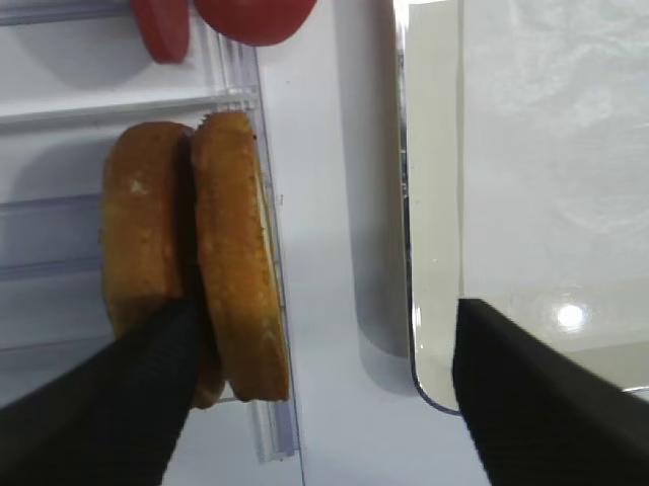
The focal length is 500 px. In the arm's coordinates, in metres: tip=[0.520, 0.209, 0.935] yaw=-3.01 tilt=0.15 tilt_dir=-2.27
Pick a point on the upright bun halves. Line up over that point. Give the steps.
Upright bun halves: at (238, 259)
Going straight down, the gripper lands at: (297, 214)
Gap right in the image ≈ -0.022 m
Gap up in the image ≈ 0.016 m (measured parallel to the ground, though from here the point appears below the landing spot)
Image right, in the arm's axes = (cos(yaw), sin(yaw)) = (cos(-3.01), sin(-3.01)) = (-0.991, -0.131)
Image up, in the arm's axes = (-sin(yaw), cos(yaw)) = (0.131, -0.991)
Move = gap right × image right + gap up × image up = -0.022 × (-0.991, -0.131) + 0.016 × (0.131, -0.991) = (0.024, -0.013) m
Target = tip + move = (0.520, 0.209) + (0.024, -0.013) = (0.544, 0.196) m
Length of the move = √(0.024² + (-0.013)²) = 0.027 m
Lined up before the move (within 0.02 m)? 0.027 ≥ 0.02, so no
